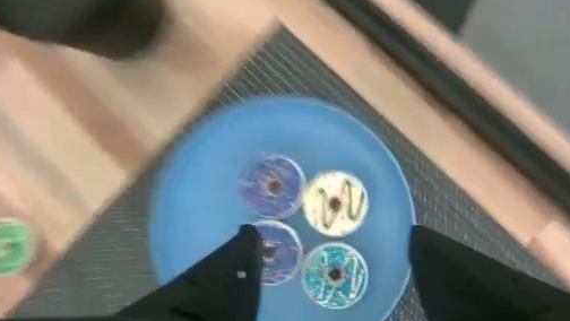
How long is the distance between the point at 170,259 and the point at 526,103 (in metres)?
0.298

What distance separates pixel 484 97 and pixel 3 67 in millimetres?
429

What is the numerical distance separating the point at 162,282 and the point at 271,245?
0.296 feet

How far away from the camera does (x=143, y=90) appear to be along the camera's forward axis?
336mm

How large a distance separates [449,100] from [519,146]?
0.062 metres

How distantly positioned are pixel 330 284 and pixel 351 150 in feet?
0.332

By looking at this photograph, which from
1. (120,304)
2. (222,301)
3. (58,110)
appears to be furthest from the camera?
(58,110)

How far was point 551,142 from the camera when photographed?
0.268 metres

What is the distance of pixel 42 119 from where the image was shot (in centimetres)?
35.0

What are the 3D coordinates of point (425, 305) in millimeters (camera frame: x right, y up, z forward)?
(37, -38, 93)

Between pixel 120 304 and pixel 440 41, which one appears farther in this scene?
pixel 120 304

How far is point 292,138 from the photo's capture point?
0.295 metres

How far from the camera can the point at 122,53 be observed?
1.054ft

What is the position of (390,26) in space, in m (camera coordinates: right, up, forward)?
(0.085, 0.107, 0.298)

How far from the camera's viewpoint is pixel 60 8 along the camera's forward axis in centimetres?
24.2

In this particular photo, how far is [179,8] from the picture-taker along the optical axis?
33.9 cm

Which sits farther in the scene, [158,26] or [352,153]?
[158,26]

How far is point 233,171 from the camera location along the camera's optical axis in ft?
1.011

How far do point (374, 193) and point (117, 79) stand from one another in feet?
0.813

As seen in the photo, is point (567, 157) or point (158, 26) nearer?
point (567, 157)

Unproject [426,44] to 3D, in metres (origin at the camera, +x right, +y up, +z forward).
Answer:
(0.112, 0.091, 0.291)

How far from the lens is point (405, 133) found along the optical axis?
29.1 cm

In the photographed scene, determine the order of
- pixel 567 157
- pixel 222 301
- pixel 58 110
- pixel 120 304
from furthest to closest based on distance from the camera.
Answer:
pixel 58 110 → pixel 120 304 → pixel 567 157 → pixel 222 301
